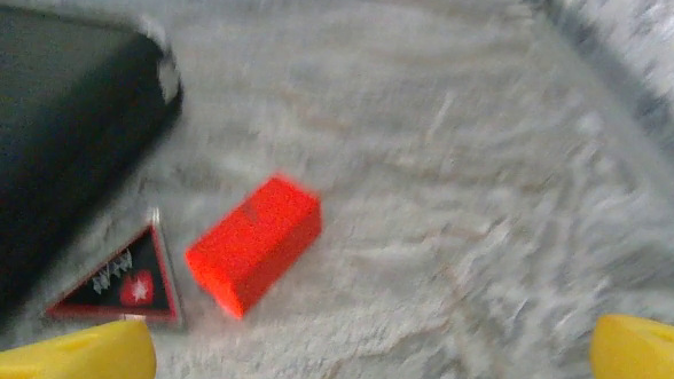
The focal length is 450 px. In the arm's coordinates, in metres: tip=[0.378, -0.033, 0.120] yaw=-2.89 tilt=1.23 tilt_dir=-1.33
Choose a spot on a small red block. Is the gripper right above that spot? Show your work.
Small red block: pixel (253, 243)
Where the gripper would land: below the image
Error right in the image ≈ -0.048 m
Error up in the image ≈ 0.076 m
Image right, in the arm's axes = (cos(yaw), sin(yaw)) = (cos(-2.89), sin(-2.89)) = (-0.969, -0.249)
Image up, in the arm's axes = (-sin(yaw), cos(yaw)) = (0.249, -0.969)
Move = error right × image right + error up × image up = -0.048 × (-0.969, -0.249) + 0.076 × (0.249, -0.969) = (0.065, -0.062) m
Target = tip + move = (0.378, -0.033) + (0.065, -0.062) = (0.443, -0.095) m
Length of the move = √(0.065² + (-0.062)²) = 0.090 m
Lined up (within 0.02 m)? 0.090 ≥ 0.02, so no
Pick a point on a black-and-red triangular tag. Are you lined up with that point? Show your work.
Black-and-red triangular tag: pixel (120, 286)
Where the gripper would land: below the image
Error right in the image ≈ -0.113 m
Error up in the image ≈ 0.068 m
Image right, in the arm's axes = (cos(yaw), sin(yaw)) = (cos(-2.89), sin(-2.89)) = (-0.969, -0.249)
Image up, in the arm's axes = (-sin(yaw), cos(yaw)) = (0.249, -0.969)
Move = error right × image right + error up × image up = -0.113 × (-0.969, -0.249) + 0.068 × (0.249, -0.969) = (0.126, -0.038) m
Target = tip + move = (0.378, -0.033) + (0.126, -0.038) = (0.504, -0.071) m
Length of the move = √(0.126² + (-0.038)²) = 0.132 m
Lined up (within 0.02 m)? 0.132 ≥ 0.02, so no
